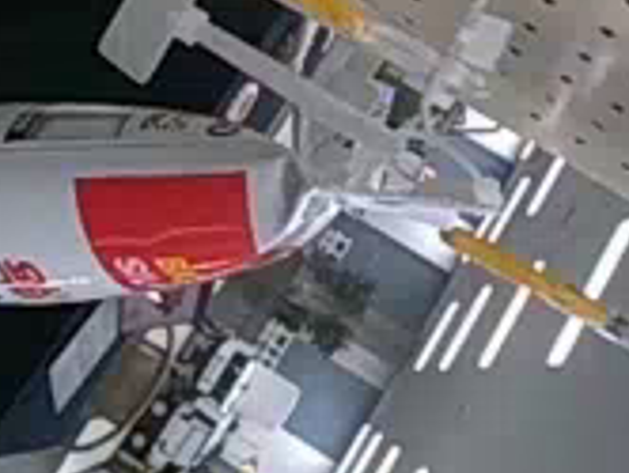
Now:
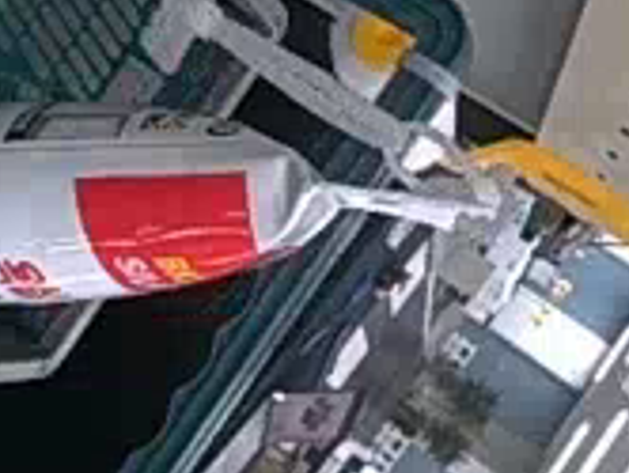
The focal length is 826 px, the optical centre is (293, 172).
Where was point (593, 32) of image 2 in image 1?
out of view
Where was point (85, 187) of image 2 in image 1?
moved
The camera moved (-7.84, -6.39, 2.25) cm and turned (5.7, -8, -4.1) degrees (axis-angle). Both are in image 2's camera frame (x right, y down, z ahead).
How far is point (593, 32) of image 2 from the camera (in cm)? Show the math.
In image 1: out of view, so can't triangulate
Estimated depth: about 34.4 cm
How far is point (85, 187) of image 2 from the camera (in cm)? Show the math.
In image 1: it moved, so can't triangulate
Estimated depth: about 9.1 cm
